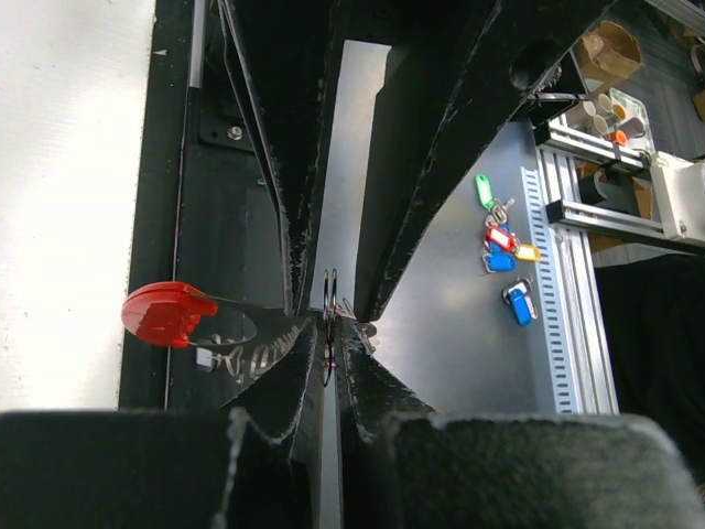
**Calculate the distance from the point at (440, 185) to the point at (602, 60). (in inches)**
97.3 in

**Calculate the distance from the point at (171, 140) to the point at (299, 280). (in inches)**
15.0 in

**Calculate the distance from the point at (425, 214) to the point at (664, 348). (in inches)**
33.8 in

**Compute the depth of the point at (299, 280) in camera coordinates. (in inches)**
4.9 in

